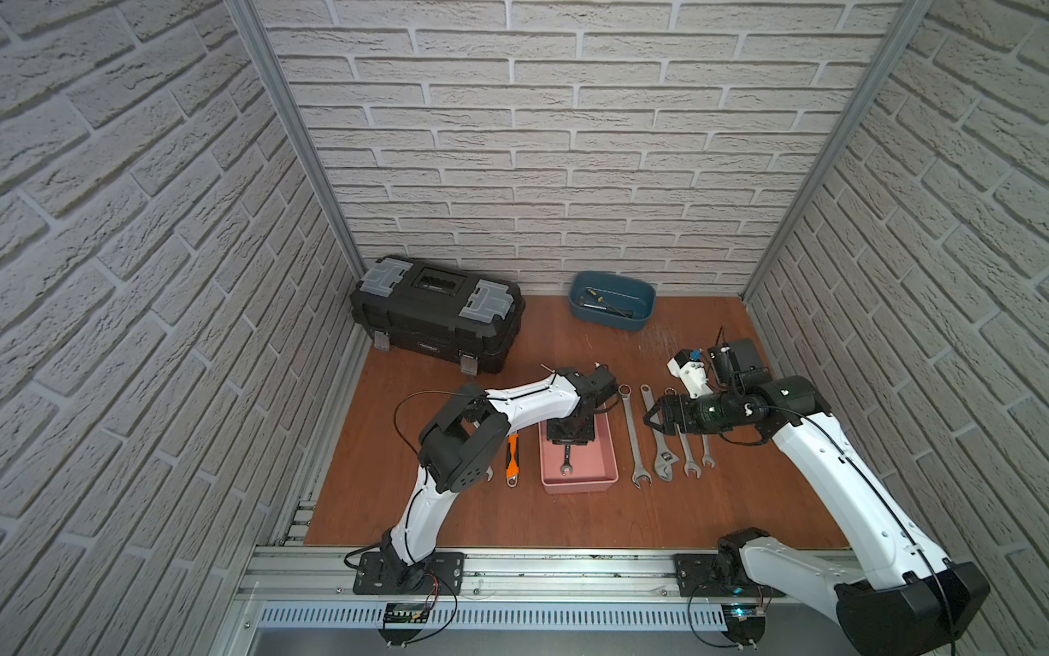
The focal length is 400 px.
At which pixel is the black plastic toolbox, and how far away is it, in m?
(490, 313), 0.938 m
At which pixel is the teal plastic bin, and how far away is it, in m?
(618, 300), 1.214 m
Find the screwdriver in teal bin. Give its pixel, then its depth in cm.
(592, 299), 120.8 cm
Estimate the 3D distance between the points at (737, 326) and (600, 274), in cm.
42.9
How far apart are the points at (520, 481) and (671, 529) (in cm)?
32.7
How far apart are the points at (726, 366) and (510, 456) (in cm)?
51.3
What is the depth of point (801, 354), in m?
1.020
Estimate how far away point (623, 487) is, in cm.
86.4
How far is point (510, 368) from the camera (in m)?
1.068
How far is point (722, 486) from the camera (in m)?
0.871
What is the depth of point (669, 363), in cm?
73.1
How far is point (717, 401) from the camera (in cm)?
63.1
